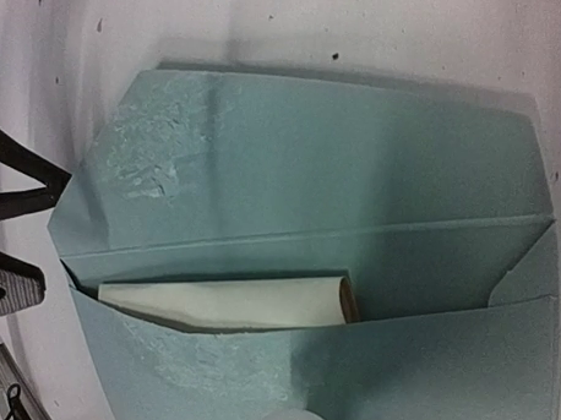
| farther from viewpoint the spot at <103, 363> vs the spot at <31, 108> | spot at <31, 108> |
| the spot at <130, 249> z-depth (inches) | 6.4 |
| farther from lens, the spot at <357, 365> or the spot at <214, 311> | spot at <214, 311> |
